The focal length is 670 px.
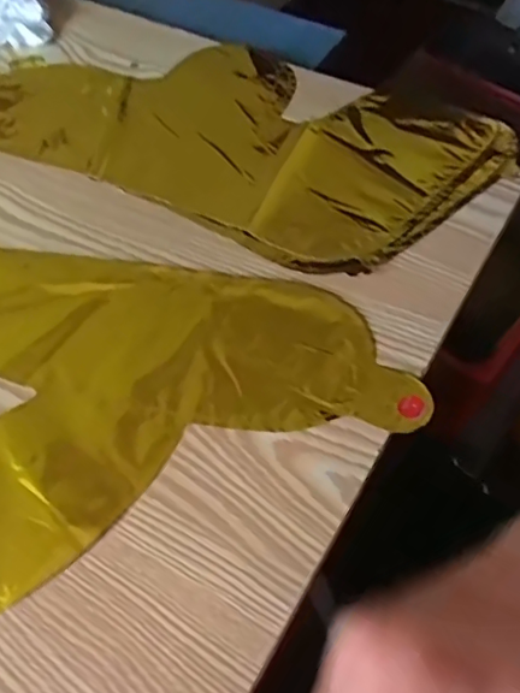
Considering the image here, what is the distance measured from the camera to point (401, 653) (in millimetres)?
186

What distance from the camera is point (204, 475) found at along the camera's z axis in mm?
357

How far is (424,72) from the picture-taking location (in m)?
0.990

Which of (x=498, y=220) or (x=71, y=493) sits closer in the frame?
(x=71, y=493)

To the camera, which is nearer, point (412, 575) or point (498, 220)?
point (498, 220)

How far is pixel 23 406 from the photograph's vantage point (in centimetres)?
38.4

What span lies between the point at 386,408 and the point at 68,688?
21.1 centimetres

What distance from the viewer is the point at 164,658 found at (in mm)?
301

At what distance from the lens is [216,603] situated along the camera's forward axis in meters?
0.315

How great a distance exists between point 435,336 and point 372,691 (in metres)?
0.255

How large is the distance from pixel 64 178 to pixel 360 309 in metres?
0.240

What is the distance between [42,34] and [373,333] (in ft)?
1.387

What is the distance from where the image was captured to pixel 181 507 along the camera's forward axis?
1.134ft

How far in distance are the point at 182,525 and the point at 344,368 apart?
0.129 meters

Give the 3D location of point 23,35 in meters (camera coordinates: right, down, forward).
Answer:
(-0.207, -0.272, 0.601)

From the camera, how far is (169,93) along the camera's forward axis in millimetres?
557

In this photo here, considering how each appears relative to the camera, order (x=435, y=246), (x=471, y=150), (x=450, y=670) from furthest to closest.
1. (x=471, y=150)
2. (x=435, y=246)
3. (x=450, y=670)

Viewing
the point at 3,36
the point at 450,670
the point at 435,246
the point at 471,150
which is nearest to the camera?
the point at 450,670

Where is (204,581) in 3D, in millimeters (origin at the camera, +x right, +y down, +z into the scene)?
(-27, 114, 322)

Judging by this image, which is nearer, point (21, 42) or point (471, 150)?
point (471, 150)

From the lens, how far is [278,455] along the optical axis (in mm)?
360

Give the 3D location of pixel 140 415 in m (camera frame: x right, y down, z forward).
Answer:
(-0.068, 0.039, 0.378)

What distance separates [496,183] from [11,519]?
0.386m
